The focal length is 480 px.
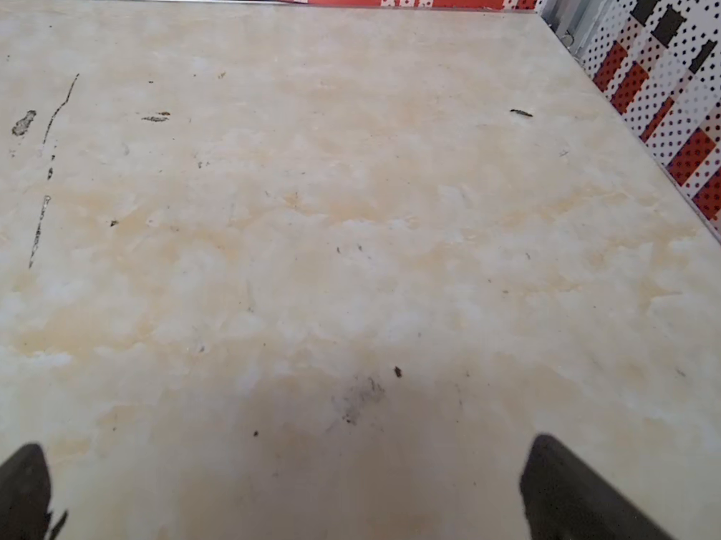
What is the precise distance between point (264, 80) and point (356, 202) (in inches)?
4.50

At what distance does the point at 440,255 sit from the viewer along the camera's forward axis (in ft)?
0.81

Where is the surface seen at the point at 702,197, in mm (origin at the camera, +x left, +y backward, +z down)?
(-228, -367, -50)

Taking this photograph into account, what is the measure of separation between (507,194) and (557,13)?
0.27 meters

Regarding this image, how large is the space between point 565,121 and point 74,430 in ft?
1.05

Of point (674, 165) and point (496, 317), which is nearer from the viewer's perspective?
point (496, 317)

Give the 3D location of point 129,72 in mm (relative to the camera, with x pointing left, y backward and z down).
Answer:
(152, -286, -122)

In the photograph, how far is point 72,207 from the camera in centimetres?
22.0

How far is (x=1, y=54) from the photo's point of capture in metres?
0.27

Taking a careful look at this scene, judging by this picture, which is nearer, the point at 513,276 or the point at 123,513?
the point at 123,513

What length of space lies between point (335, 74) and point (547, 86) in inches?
5.92

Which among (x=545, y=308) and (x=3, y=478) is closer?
(x=3, y=478)

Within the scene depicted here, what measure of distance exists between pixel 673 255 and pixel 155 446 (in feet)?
0.86

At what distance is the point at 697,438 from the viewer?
0.720ft

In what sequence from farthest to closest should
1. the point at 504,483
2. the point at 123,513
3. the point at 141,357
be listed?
the point at 141,357
the point at 123,513
the point at 504,483

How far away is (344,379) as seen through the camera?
7.92 inches

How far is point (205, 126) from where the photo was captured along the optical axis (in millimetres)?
269

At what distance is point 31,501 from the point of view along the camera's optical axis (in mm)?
86

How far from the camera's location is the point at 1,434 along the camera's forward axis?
0.532 feet

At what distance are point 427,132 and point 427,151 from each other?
1.6cm

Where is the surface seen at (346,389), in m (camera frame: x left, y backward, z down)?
(0.007, -0.199, 0.043)

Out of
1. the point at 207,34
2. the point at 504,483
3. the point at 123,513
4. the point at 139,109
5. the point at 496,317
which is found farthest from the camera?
the point at 207,34

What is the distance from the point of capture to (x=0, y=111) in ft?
0.81
